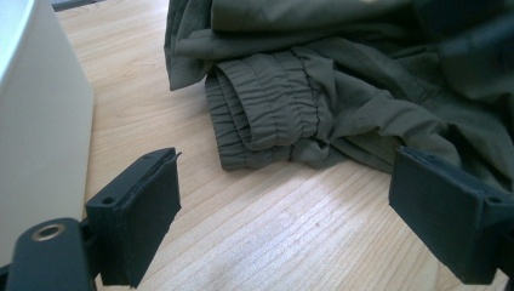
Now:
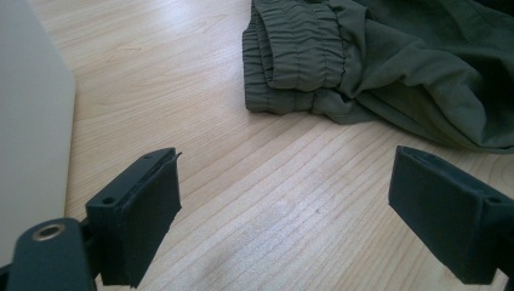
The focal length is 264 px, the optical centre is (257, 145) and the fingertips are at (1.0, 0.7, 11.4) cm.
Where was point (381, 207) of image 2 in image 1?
[377, 223]
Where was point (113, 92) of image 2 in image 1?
[128, 105]
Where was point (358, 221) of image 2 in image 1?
[355, 235]
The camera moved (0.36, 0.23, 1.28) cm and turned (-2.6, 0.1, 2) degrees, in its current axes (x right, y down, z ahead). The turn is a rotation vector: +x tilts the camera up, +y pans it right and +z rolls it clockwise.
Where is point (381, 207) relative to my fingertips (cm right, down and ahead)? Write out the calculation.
Match in image 1: (377, 223)
Lens distortion: small
Corrected for the turn = (377, 223) rotated by (2.6, -0.1, -2) degrees = (377, 206)
Shift in x = 377 − 381 = -4 px, too small to triangulate
Estimated depth ≈ 15.1 cm
Right of the camera = (x − centre x) × depth / focal length = (381 − 257) × 15.1 / 264 = 7.1 cm
Down from the camera = (y − centre y) × depth / focal length = (207 − 145) × 15.1 / 264 = 3.5 cm
From the fingertips = (right, down, depth) − fingertips = (7.1, 3.5, 15.1) − (1.0, 0.7, 11.4) = (6.1, 2.8, 3.7) cm
Would closing now pinch that exact spot? no
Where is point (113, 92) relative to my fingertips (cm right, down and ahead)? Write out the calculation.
Match in image 1: (128, 105)
Lens distortion: small
Corrected for the turn = (128, 105) rotated by (2.6, -0.1, -2) degrees = (125, 97)
Shift in x = 125 − 113 = 12 px
Pixels from centre = 125 − 257 = -132 px
Depth = (focal length × move right − pixels from centre × move ahead) / shift = (264 × 0.36 − (-132) × 1.28) / 12 = (95.04 − (-168.96)) / 12 = 264 / 12 = 22.0 cm
Right of the camera = (x − centre x) × depth / focal length = (113 − 257) × 22.0 / 264 = -12.0 cm
Down from the camera = (y − centre y) × depth / focal length = (92 − 145) × 22.0 / 264 = -4.4 cm
From the fingertips = (right, down, depth) − fingertips = (-12.0, -4.4, 22.0) − (1.0, 0.7, 11.4) = (-13.0, -5.1, 10.6) cm
Would closing now pinch that exact spot? no
